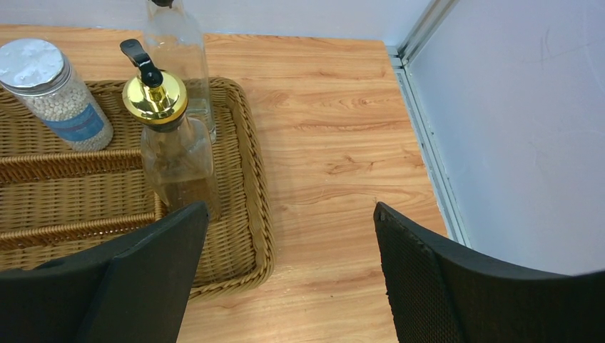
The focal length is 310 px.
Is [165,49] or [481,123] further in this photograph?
[481,123]

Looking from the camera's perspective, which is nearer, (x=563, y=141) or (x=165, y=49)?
(x=165, y=49)

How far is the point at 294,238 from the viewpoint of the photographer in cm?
43.8

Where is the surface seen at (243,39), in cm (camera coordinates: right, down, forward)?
(-10.2, -23.6, 55.8)

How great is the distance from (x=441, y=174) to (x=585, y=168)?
236 mm

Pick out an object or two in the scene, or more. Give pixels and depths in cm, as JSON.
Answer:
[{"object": "shaker", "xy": [53, 93], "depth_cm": 29.7}, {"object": "gold-spouted cruet", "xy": [171, 143], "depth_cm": 20.9}]

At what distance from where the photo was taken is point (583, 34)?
1.201 ft

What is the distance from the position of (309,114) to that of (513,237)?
14.81 inches

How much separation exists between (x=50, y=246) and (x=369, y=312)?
1.345 feet

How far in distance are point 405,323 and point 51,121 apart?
39.6cm

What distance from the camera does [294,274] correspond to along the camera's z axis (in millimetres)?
419

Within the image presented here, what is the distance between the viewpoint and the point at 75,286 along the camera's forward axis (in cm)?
6.5

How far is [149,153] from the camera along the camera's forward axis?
8.66 inches

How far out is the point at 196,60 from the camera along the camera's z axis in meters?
0.29

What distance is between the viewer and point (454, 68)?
561 millimetres

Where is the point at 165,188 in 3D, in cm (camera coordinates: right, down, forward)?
(-11.5, 1.6, 26.3)

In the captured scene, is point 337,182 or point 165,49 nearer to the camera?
point 165,49

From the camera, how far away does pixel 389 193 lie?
19.70 inches
